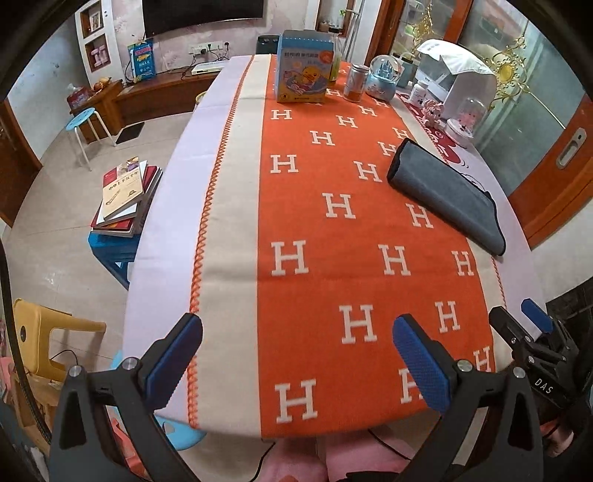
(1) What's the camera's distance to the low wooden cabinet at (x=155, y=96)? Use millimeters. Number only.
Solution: 1425
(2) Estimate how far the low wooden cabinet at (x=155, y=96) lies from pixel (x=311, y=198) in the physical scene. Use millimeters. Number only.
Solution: 2146
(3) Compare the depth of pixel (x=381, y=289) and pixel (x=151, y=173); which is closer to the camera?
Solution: pixel (x=381, y=289)
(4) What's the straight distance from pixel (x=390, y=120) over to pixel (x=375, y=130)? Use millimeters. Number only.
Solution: 102
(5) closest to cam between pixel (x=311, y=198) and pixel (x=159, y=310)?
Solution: pixel (x=159, y=310)
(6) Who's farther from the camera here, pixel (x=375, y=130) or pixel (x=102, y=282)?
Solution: pixel (x=102, y=282)
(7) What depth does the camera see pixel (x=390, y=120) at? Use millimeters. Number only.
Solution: 502
